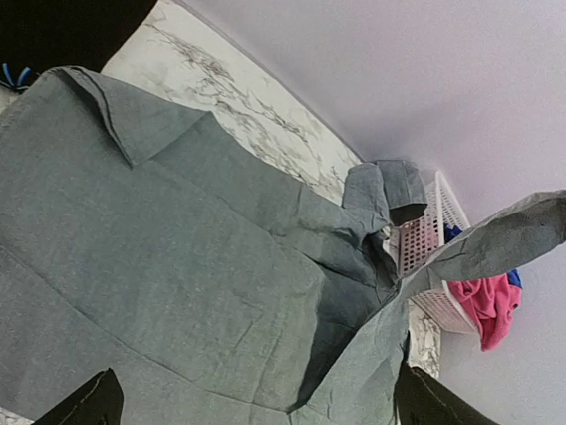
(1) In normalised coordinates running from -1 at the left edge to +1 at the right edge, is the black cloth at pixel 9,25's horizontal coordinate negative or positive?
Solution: Negative
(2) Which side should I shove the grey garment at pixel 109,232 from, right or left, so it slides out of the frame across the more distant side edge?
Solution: Left
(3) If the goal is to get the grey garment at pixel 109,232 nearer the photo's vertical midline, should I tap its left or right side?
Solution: Left
